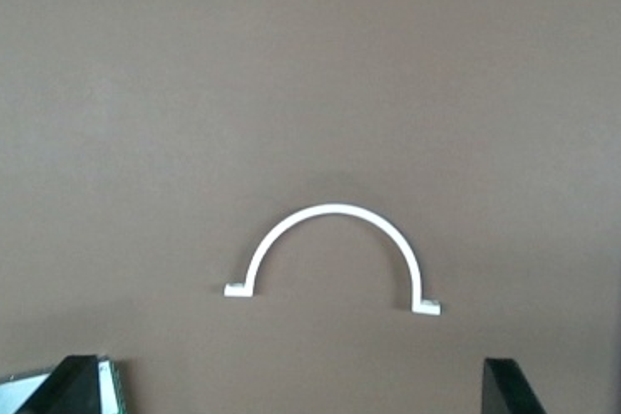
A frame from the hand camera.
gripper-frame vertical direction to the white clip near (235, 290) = down
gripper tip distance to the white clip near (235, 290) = 17.2 inches
